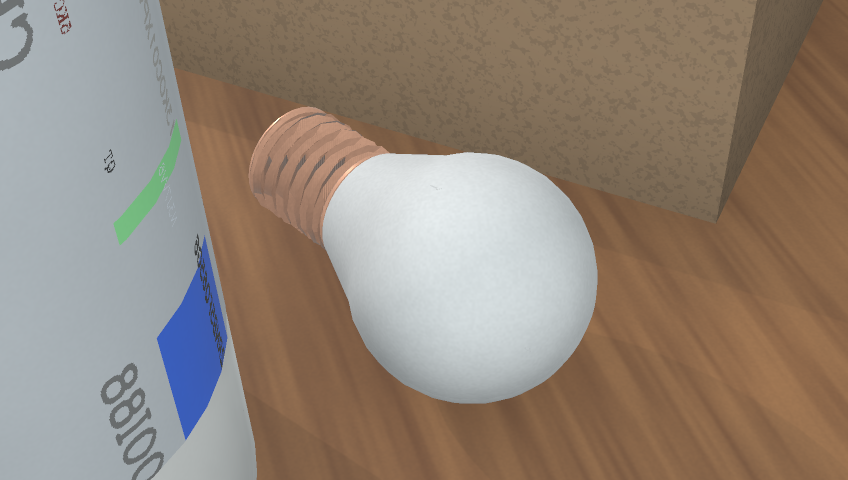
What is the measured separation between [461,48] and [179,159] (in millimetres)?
124

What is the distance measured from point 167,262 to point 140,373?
0.055 feet

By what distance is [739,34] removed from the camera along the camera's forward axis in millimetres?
245

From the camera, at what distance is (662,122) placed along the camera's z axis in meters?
0.269

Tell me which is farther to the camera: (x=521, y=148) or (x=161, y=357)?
(x=521, y=148)

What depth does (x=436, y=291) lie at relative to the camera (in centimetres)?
21.1

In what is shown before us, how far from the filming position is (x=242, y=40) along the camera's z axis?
1.036ft

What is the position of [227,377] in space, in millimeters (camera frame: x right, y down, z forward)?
(-34, 24, 204)

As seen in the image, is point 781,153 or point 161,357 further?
point 781,153

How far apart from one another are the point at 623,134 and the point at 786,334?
6.0 centimetres

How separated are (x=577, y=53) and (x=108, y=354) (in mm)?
143

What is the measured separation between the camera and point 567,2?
0.260 meters

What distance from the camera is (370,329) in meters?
0.222

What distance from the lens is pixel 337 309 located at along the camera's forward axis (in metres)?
0.264

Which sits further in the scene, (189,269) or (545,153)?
(545,153)

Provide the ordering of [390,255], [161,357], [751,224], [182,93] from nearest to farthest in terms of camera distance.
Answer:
[161,357], [390,255], [751,224], [182,93]

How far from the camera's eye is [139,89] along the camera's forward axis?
0.504ft

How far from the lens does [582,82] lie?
272 mm

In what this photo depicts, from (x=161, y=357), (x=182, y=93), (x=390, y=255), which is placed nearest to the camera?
(x=161, y=357)

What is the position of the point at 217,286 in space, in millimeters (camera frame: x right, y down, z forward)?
(-35, 8, 199)

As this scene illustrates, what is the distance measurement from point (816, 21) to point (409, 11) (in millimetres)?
132

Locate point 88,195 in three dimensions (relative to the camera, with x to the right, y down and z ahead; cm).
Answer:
(-4.2, -0.6, 14.8)

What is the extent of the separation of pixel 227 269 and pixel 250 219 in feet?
0.058
